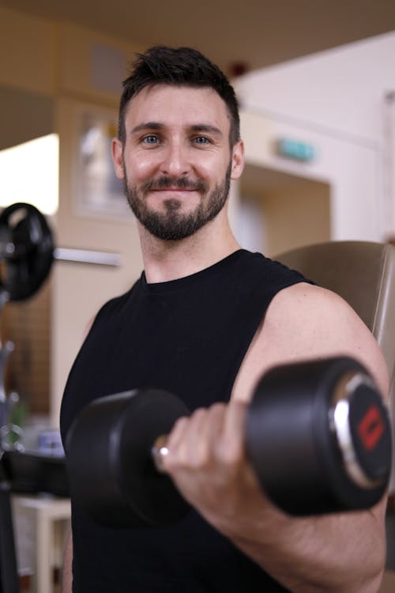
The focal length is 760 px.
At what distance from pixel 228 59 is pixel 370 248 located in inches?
113

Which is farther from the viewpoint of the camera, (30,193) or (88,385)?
(30,193)

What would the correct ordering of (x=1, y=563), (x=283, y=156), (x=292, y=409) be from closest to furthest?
(x=292, y=409), (x=1, y=563), (x=283, y=156)

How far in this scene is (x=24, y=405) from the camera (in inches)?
133

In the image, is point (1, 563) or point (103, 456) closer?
point (103, 456)

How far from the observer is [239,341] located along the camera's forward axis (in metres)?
1.05

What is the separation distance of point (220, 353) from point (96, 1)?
8.56 feet

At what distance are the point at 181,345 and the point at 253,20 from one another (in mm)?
2661

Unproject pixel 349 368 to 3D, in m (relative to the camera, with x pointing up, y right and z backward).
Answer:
(-0.05, 0.11, -0.56)

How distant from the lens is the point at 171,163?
1197 mm

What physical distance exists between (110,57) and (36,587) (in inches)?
94.5

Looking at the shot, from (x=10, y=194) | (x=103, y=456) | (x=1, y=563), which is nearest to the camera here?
(x=103, y=456)

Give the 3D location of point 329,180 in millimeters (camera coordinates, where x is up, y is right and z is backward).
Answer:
(785, 892, -5184)

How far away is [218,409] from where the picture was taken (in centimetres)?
61

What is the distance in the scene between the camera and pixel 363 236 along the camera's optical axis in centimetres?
540

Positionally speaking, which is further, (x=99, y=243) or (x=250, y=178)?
(x=250, y=178)

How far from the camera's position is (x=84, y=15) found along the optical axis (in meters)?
3.44

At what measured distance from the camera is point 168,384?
3.54 ft

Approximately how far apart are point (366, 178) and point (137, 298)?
14.7 ft

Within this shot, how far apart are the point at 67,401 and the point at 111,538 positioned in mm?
264

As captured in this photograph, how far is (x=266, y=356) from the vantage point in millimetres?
1012

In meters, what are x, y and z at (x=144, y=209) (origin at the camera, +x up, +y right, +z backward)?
(0.14, -0.09, -1.25)

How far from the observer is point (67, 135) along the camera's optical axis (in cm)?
354
